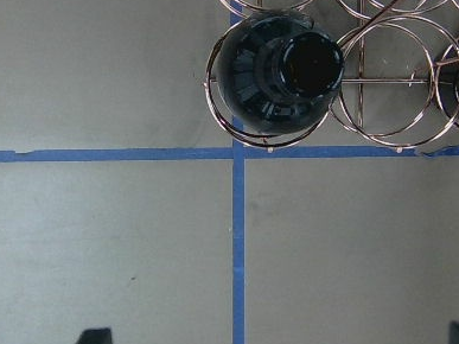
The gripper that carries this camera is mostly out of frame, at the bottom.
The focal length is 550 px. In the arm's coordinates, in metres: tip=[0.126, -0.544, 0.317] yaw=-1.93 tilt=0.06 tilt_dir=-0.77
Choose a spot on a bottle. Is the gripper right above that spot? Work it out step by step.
Bottle: at (279, 65)
Going straight down, the gripper lands at: (242, 187)
Offset right in the image: about 0.008 m
Offset up in the image: about 0.083 m
Image right, in the arm's axes = (cos(yaw), sin(yaw)) = (cos(-1.93), sin(-1.93)) = (-0.352, -0.936)
Image up, in the arm's axes = (-sin(yaw), cos(yaw)) = (0.936, -0.352)
Move = offset right * image right + offset up * image up = 0.008 * (-0.352, -0.936) + 0.083 * (0.936, -0.352) = (0.075, -0.037) m
Goal = tip + move = (0.126, -0.544) + (0.075, -0.037) = (0.201, -0.581) m
Distance to move = sqrt(0.075^2 + (-0.037)^2) = 0.084 m
Lined up (within 0.02 m)? 0.084 >= 0.02, so no
